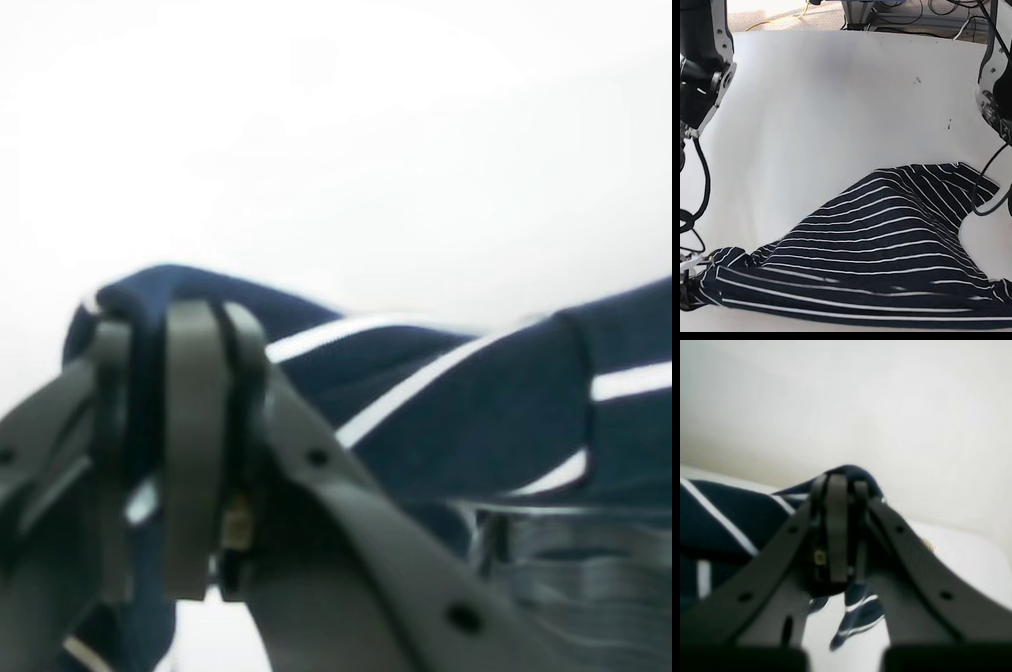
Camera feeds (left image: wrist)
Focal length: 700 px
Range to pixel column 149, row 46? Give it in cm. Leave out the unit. 46.8
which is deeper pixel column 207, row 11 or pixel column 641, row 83 pixel column 641, row 83
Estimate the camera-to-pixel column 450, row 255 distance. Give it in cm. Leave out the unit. 59.2
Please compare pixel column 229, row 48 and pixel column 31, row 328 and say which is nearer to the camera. pixel column 229, row 48
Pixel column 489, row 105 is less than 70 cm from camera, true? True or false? true
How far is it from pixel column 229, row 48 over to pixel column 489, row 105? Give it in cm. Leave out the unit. 18.6
